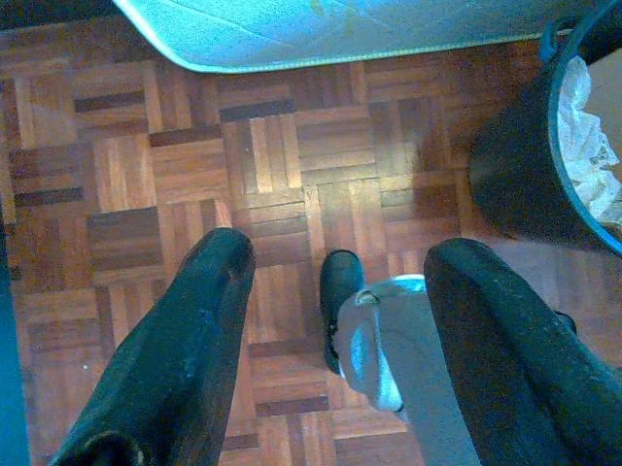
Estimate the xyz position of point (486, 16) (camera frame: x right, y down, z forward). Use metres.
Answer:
(0.245, -0.301, 0.550)

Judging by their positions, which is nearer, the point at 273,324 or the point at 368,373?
the point at 368,373

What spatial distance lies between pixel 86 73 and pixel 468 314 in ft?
2.47

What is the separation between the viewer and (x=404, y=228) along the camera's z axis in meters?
0.64

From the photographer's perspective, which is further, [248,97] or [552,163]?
[248,97]

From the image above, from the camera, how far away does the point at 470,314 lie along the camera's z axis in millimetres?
77

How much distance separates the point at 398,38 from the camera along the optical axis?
0.59 meters

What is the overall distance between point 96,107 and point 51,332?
38.1 centimetres

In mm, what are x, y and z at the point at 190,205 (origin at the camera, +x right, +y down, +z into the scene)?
(-197, -42, 643)

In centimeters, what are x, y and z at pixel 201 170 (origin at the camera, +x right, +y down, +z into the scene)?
(-17.9, -9.9, 64.2)

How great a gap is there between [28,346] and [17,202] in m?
0.24

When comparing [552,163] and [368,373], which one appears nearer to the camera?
[368,373]

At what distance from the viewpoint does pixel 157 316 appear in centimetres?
6.4

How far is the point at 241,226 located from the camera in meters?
0.64

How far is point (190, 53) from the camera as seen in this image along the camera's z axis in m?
0.56

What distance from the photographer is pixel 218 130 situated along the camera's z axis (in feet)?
2.11

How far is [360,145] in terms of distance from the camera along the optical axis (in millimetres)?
640

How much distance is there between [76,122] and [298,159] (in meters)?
0.37

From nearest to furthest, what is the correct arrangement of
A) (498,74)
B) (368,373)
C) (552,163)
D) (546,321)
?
(546,321) < (368,373) < (552,163) < (498,74)

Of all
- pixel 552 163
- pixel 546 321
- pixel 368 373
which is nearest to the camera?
pixel 546 321

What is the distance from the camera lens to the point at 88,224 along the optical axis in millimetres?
650

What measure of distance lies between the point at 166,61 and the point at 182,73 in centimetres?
3.1

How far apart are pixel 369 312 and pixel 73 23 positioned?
698mm
